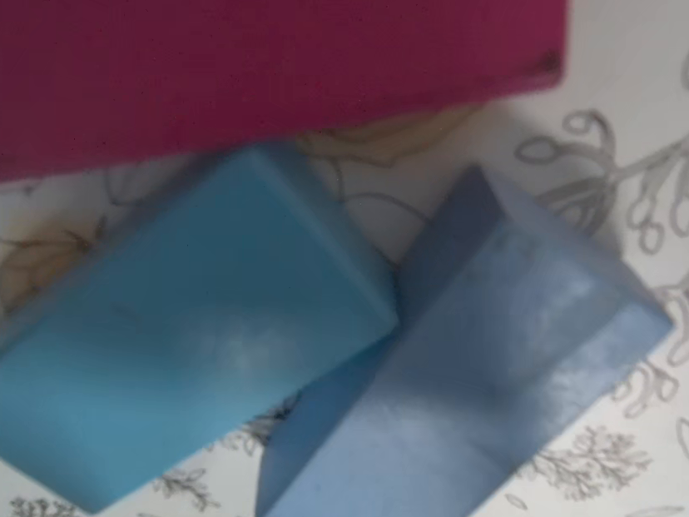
<question>Give me the depth of pixel (261,403).</question>
<answer>0.075 m</answer>
<question>How far from the camera would you say pixel (204,397) is?</question>
<answer>0.073 m</answer>
<question>For this image, is pixel (631,60) less than 0.1 m away from the camera? Answer yes or no.</question>
<answer>Yes</answer>
<question>Work out how far pixel (607,125) is from the camera's viewpoint.</question>
<answer>0.072 m</answer>
